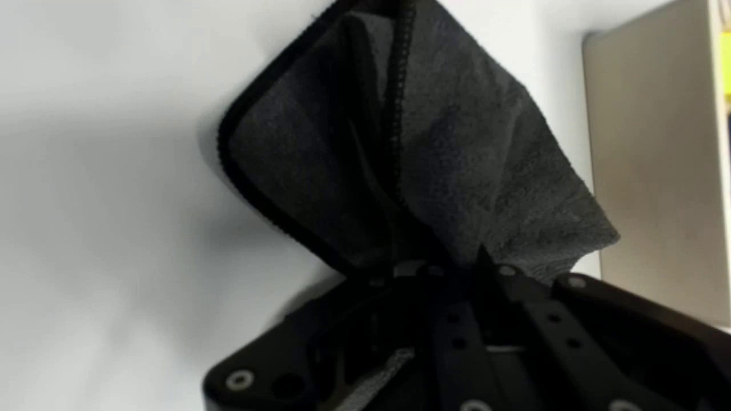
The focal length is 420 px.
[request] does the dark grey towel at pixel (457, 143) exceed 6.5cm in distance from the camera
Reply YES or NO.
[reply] YES.
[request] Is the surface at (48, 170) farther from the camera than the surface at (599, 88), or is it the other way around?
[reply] surface at (599, 88)
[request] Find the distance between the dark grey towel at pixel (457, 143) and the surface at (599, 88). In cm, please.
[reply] 11.0
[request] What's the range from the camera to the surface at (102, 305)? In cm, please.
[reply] 15.2
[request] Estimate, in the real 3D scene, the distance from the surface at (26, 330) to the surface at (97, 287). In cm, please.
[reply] 2.6
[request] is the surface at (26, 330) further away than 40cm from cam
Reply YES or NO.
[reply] NO.
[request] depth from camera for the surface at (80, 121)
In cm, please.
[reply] 14.8
